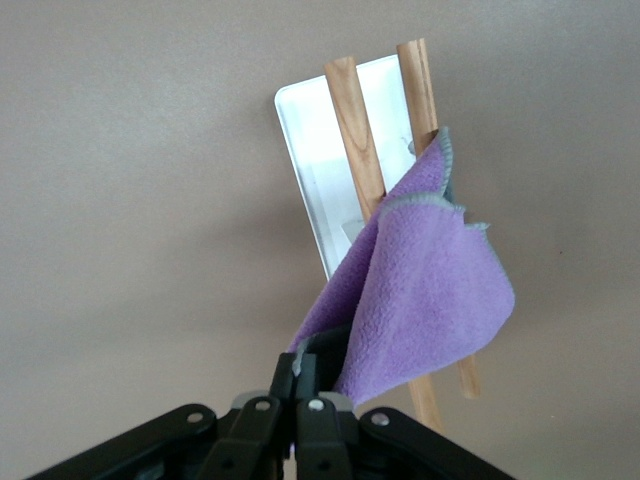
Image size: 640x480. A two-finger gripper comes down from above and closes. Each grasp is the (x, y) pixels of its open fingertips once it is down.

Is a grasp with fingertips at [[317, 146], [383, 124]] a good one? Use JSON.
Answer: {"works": true}

